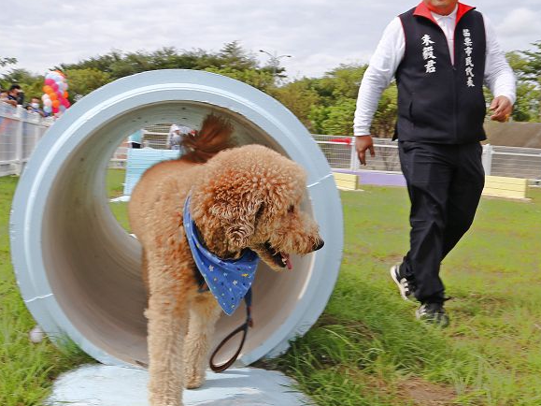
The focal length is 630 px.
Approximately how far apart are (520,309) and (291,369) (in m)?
2.12

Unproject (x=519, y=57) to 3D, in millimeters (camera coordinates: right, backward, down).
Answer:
(18668, -49628, -10936)

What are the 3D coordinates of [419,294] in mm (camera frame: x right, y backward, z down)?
(929, -4031, 575)

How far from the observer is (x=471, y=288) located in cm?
520

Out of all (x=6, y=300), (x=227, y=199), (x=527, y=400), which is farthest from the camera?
(x=6, y=300)

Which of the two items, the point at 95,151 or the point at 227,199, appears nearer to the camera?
the point at 227,199

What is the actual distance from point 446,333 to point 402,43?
179cm

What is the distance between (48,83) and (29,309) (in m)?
16.7

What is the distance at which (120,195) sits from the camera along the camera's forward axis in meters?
11.4

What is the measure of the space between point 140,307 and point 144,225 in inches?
58.1

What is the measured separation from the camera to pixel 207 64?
62.1 metres

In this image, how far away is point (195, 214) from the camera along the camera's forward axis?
7.96 feet

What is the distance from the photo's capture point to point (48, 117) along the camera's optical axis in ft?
61.6

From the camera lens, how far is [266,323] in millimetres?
3511

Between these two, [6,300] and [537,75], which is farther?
[537,75]

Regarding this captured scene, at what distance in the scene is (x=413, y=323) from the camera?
383 centimetres

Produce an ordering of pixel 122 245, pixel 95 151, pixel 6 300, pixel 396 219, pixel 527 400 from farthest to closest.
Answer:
pixel 396 219 → pixel 122 245 → pixel 95 151 → pixel 6 300 → pixel 527 400

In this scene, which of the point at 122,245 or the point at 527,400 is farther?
the point at 122,245

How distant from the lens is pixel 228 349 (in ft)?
11.5

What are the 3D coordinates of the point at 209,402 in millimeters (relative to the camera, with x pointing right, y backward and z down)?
(-274, -2795, 899)

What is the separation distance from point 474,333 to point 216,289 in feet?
6.85

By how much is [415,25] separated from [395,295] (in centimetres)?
188

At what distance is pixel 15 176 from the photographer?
15253 mm
